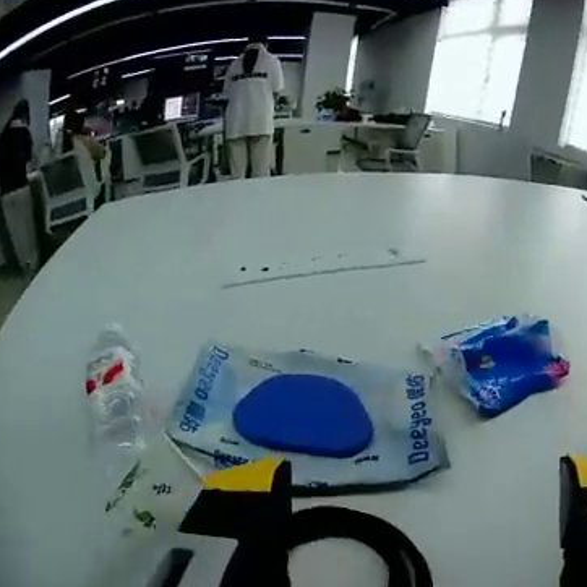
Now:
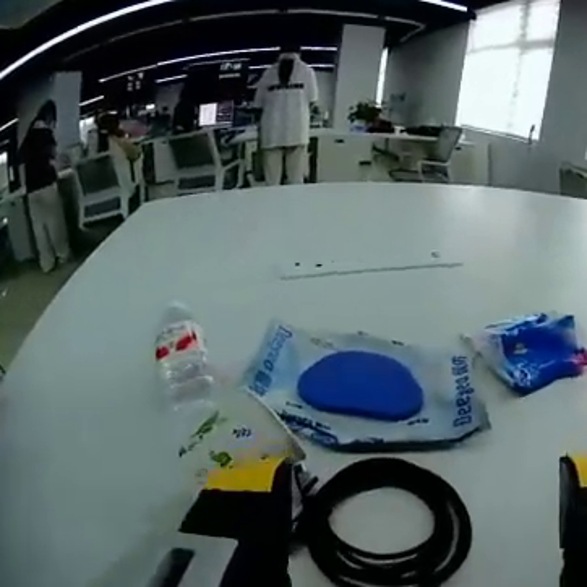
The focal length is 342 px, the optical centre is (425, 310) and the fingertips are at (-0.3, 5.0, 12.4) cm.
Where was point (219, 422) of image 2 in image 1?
[140, 475]
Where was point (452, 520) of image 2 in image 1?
[409, 574]
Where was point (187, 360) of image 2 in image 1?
[114, 395]
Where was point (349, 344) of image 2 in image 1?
[290, 365]
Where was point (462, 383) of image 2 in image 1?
[419, 410]
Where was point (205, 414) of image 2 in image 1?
[128, 463]
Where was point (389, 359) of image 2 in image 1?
[335, 381]
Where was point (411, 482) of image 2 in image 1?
[361, 531]
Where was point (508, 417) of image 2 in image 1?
[472, 443]
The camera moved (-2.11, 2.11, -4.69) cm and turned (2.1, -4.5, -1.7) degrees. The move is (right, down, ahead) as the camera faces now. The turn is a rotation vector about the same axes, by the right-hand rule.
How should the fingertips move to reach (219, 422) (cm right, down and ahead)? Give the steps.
In image 1: (140, 475)
Lens distortion: too large to triangulate
Depth by eye: about 17.8 cm
Right of the camera: about -12.9 cm
Down from the camera: about 7.0 cm
From the fingertips = (right, down, depth) - fingertips = (-12.9, 7.0, 17.8) - (-0.3, 5.0, 12.4) = (-12.6, 2.0, 5.4) cm
Between the fingers? no
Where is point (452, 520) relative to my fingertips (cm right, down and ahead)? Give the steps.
In image 1: (409, 574)
Lens distortion: too large to triangulate
Depth by eye: about 19.8 cm
Right of the camera: about 1.8 cm
Down from the camera: about 14.1 cm
From the fingertips = (right, down, depth) - fingertips = (1.8, 14.1, 19.8) - (-0.3, 5.0, 12.4) = (2.1, 9.1, 7.4) cm
Between the fingers? no
